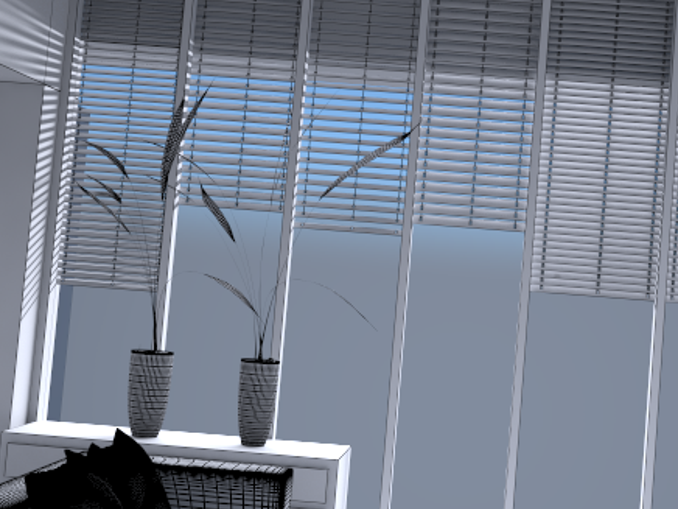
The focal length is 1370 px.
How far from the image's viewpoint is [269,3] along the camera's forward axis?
24.9 ft

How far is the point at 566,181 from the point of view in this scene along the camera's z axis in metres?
7.38

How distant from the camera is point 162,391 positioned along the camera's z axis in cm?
712

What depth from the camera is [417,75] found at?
24.2ft

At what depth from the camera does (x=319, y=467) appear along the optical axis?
6800 mm

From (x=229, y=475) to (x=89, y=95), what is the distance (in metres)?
2.95

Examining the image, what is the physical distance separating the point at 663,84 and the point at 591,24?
571 mm

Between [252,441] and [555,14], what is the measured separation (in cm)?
280

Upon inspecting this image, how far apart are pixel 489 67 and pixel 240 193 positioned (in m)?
1.53

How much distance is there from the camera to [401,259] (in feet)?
24.1

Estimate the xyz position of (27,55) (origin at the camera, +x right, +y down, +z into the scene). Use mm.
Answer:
(-1564, -1009, 7035)

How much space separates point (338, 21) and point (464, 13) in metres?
0.70

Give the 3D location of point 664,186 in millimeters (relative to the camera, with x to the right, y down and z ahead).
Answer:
(1742, -365, 7205)

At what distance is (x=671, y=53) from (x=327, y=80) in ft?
7.49

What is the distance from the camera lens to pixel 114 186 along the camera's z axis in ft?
25.2

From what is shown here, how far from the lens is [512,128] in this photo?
7431mm

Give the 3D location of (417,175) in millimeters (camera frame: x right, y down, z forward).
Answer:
(432, -436, 7487)

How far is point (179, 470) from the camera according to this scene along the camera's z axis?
18.2 feet
